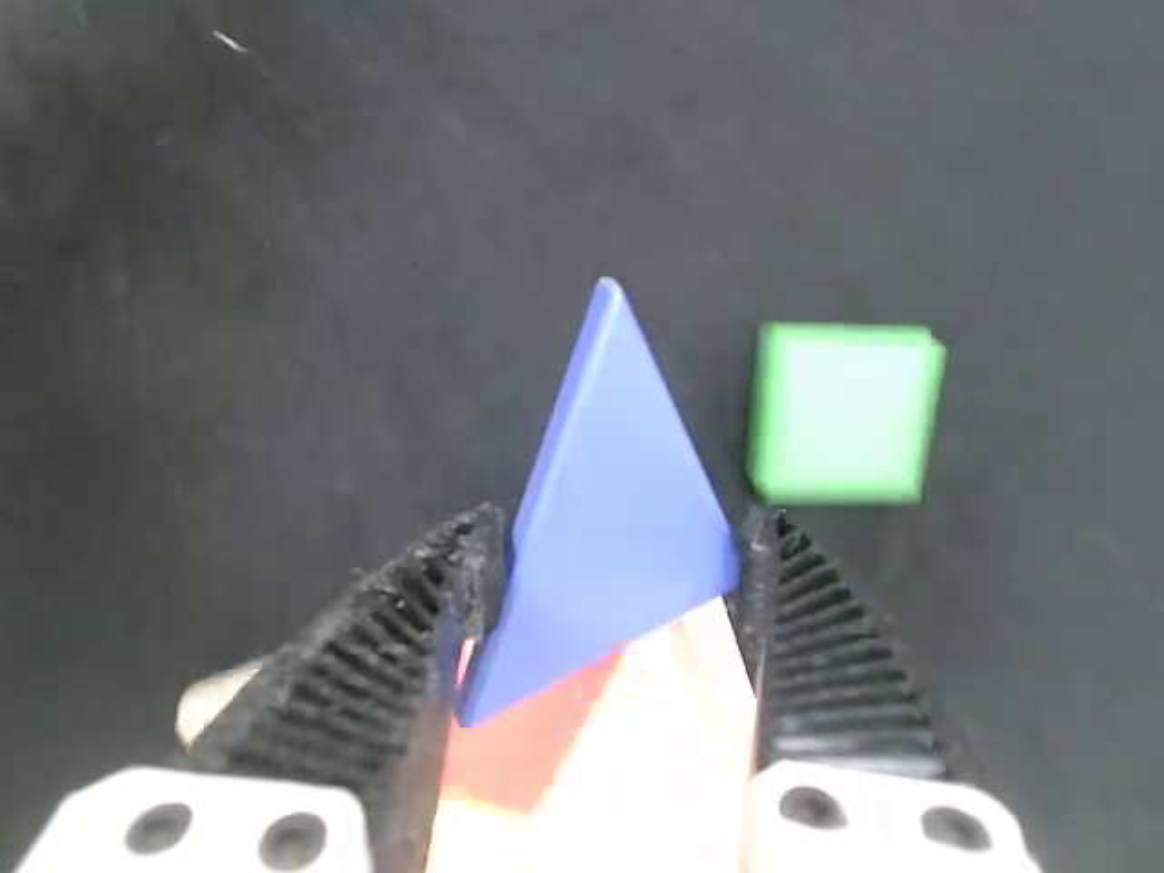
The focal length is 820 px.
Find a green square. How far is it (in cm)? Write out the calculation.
Location: (846, 408)
Opposite edges: (747, 412), (934, 416)
Apparent span = √((934 - 747)² + (416 - 412)²) = 187 px
Real span ≈ 3.9 cm
Depth = focal length · real span / apparent span = 820 · 3.9 / 187 = 17.1 cm
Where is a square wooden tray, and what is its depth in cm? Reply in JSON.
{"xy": [681, 728], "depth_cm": 19.9}
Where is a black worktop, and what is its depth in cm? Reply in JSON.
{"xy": [273, 273], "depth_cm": 16.1}
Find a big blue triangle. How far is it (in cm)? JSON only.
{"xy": [612, 482], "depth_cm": 12.3}
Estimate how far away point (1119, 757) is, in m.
0.225
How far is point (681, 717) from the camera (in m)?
0.199
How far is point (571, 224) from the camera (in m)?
0.168
